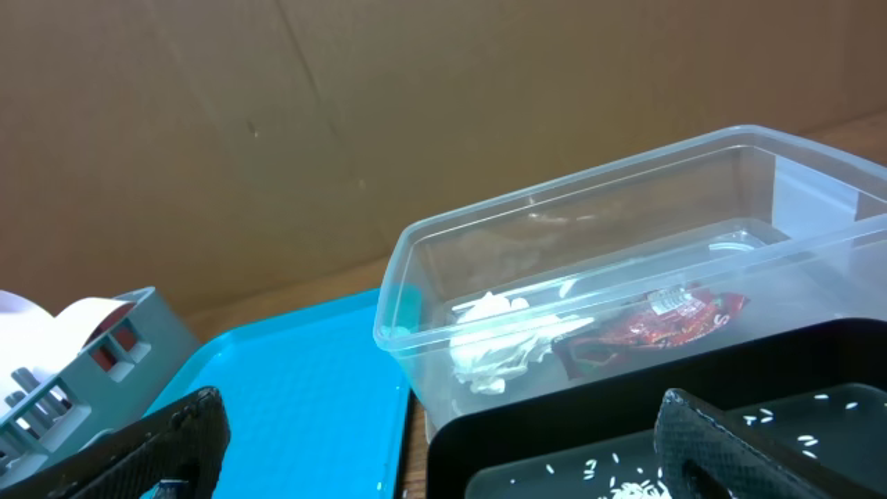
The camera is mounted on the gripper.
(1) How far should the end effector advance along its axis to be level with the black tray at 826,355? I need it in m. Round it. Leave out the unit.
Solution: 0.14
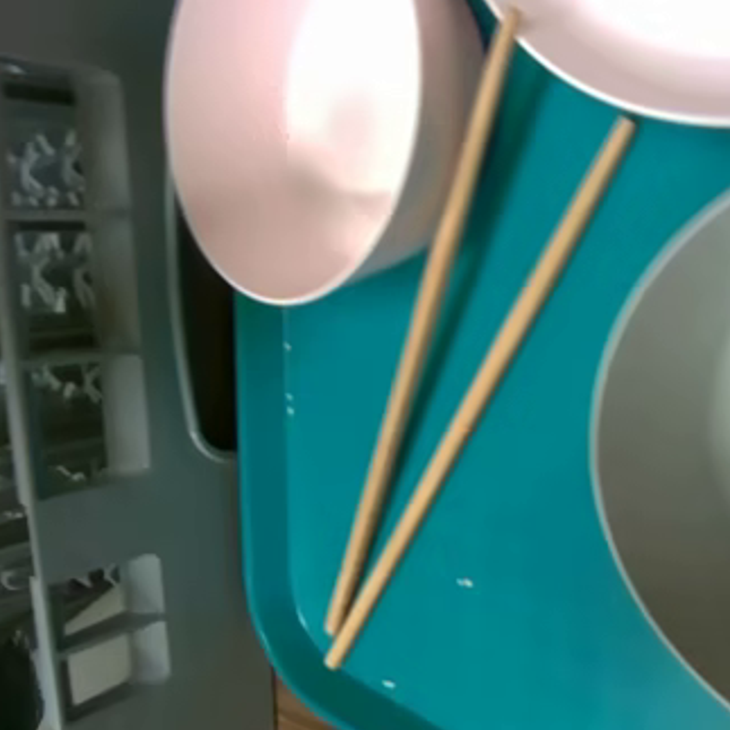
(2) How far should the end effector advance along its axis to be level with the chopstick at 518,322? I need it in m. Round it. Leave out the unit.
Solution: 0.14
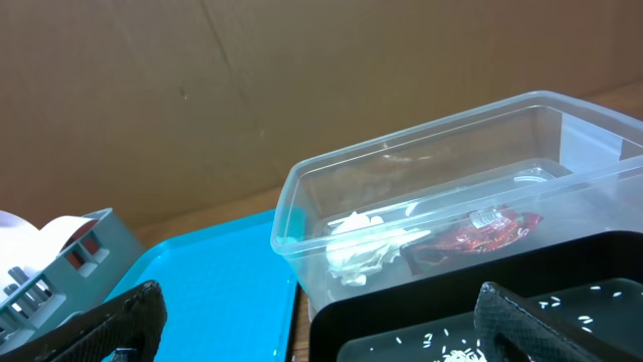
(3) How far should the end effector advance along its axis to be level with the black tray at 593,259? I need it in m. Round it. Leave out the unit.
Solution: 0.14
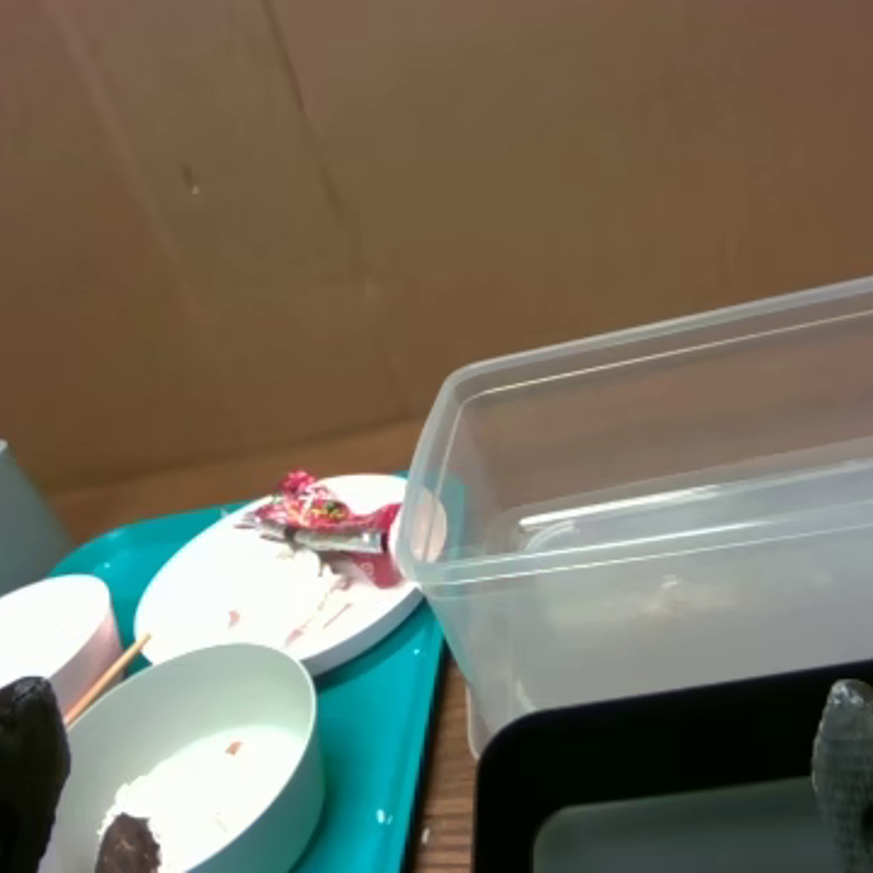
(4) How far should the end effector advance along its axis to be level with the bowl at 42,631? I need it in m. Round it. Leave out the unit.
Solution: 0.29
